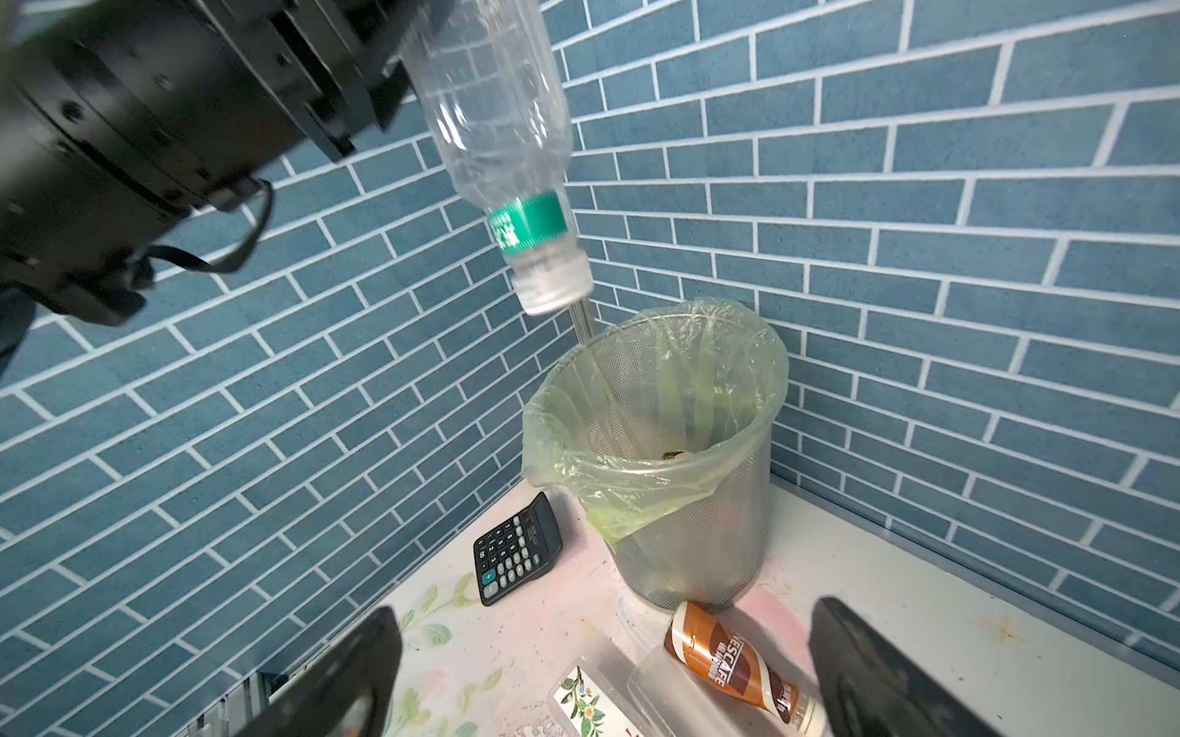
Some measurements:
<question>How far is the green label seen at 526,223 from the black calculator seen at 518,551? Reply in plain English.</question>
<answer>Around 56.0 centimeters.</answer>
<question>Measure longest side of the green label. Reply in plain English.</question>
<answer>Around 3.4 centimeters, longest side.</answer>
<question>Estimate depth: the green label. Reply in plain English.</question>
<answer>Maybe 19.3 centimeters.</answer>
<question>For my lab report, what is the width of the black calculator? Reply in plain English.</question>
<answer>I'd estimate 14.1 centimeters.</answer>
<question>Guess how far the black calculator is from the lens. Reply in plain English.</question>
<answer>Maybe 64.9 centimeters.</answer>
